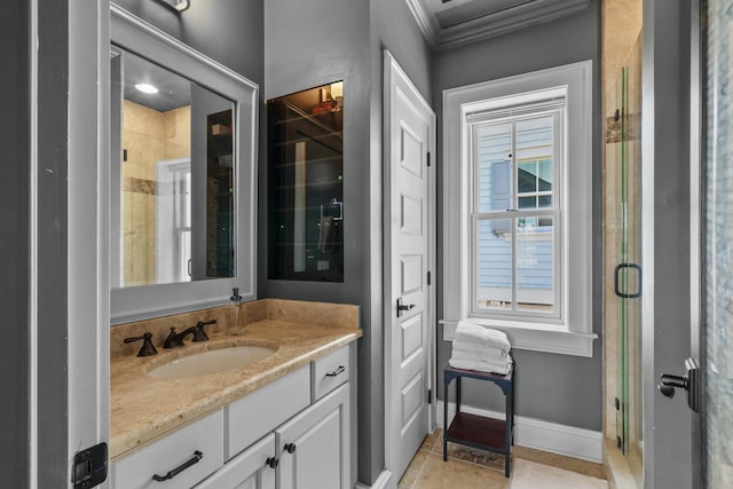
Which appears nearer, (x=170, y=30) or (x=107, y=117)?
(x=107, y=117)

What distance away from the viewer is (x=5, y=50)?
42 centimetres

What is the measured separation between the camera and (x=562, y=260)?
7.55 feet

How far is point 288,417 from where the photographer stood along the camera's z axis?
119 centimetres

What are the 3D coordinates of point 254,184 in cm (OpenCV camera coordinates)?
(-59, -31, 185)

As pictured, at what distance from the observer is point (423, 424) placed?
236 centimetres

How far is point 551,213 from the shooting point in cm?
235

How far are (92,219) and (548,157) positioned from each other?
8.37 feet

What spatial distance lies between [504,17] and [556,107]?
0.67 meters

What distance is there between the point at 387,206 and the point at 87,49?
140 cm

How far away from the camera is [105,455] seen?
0.52 meters

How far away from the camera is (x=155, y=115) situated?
141 cm

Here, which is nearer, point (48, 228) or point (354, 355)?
point (48, 228)

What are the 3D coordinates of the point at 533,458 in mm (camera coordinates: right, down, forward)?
(1024, 1316, 2158)

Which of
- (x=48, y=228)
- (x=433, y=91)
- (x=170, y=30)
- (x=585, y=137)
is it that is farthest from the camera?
(x=433, y=91)

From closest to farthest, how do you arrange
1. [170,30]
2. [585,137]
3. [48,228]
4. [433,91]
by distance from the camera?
1. [48,228]
2. [170,30]
3. [585,137]
4. [433,91]

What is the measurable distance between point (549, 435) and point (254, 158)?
2.44 metres

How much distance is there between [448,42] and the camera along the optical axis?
250cm

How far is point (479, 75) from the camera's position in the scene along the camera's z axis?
8.05 ft

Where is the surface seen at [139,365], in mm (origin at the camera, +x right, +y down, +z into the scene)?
(-742, 396, 1146)

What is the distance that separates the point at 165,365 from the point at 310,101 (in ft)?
4.55

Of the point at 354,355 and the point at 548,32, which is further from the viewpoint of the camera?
the point at 548,32

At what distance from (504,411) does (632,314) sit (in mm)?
1119
